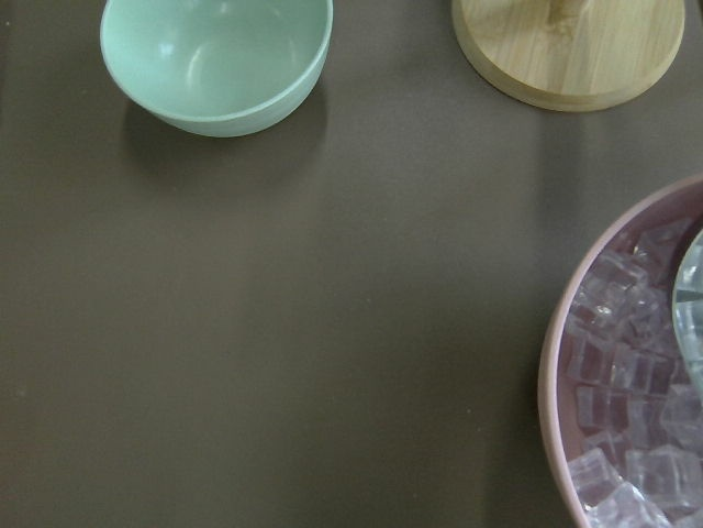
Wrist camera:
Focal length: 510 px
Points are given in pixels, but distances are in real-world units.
Distance between the spot at column 514, row 287 and the spot at column 120, row 262 please
Answer in a sentence.
I get 0.242 meters.
What's the distance from my viewpoint to the spot at column 522, row 387? Tell me briefly.
0.285 meters or so.
What is the Euclidean distance between the spot at column 69, row 251 and the spot at column 143, row 396? Tell me briefly.
Close to 0.105 meters.
How far away from the viewer does the spot at column 322, row 220 sit? Tell me briefly.
Roughly 0.317 meters.
